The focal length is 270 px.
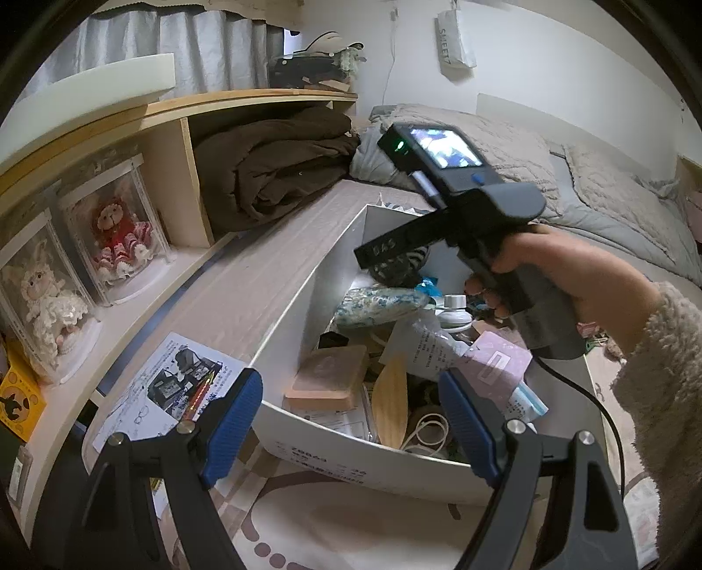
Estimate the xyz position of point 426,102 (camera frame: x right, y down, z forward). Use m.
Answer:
(0.355, -0.904, 0.947)

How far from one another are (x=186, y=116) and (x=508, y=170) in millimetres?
912

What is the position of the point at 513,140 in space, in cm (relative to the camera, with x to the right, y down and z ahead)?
(63.6, -62.0, 76.2)

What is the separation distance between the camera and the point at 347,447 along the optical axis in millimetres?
128

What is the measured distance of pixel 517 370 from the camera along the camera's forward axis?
22.3 centimetres

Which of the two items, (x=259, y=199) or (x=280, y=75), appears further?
(x=280, y=75)

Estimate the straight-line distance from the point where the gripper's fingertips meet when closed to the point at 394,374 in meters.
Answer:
0.109

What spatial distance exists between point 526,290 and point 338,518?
22.4 centimetres

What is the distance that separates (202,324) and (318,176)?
0.465m

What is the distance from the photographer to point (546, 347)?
152mm

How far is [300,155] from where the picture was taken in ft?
1.632

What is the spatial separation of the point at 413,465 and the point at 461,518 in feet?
0.425

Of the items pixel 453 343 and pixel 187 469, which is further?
pixel 453 343

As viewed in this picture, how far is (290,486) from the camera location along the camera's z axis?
18.5 cm

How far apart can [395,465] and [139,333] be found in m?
0.401

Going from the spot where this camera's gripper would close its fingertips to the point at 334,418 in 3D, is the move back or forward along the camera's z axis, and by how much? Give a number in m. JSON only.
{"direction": "forward", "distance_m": 0.083}

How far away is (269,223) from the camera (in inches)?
22.49

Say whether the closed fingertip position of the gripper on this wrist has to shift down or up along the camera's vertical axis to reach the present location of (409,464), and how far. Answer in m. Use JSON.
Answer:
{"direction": "down", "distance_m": 0.053}

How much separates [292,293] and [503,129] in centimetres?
106.6

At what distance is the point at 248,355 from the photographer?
0.305 metres

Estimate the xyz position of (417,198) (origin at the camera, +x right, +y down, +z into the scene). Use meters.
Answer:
(0.207, -0.310, 0.753)

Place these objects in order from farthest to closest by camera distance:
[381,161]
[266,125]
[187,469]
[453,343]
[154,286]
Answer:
[381,161] → [266,125] → [154,286] → [453,343] → [187,469]

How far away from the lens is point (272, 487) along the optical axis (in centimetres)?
18.1

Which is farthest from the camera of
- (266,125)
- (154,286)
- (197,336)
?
(266,125)

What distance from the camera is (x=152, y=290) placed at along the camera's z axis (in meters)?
0.360

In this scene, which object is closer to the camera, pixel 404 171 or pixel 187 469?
pixel 187 469

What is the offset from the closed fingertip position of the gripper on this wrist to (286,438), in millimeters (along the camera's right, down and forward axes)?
(-39, 53, 22)
